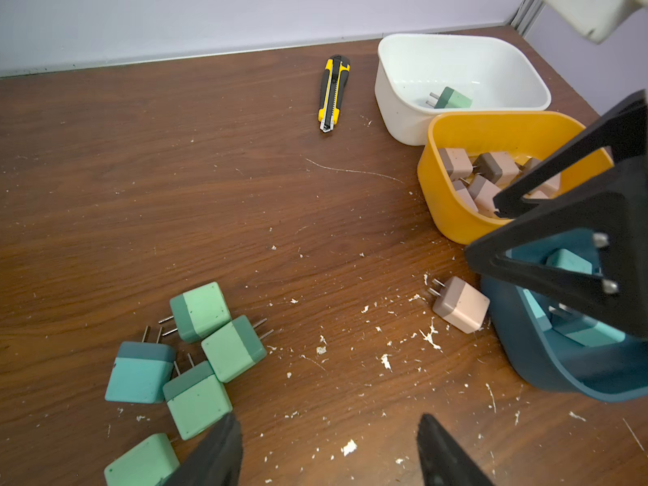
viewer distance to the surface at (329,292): 30 cm.
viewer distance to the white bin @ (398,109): 39 cm.
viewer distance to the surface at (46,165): 34 cm.
